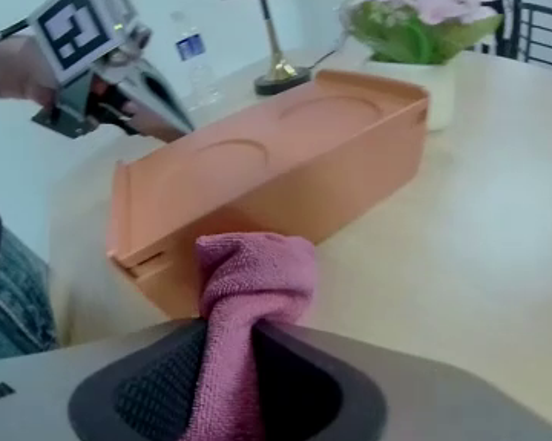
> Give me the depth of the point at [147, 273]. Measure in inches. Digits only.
4.4
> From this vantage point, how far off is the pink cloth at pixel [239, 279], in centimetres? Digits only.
8.8
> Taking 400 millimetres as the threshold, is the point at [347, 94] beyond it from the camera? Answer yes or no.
No
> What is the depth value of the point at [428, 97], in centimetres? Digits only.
15.5
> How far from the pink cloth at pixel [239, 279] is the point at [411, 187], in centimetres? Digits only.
18.8
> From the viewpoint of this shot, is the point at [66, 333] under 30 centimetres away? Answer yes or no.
Yes
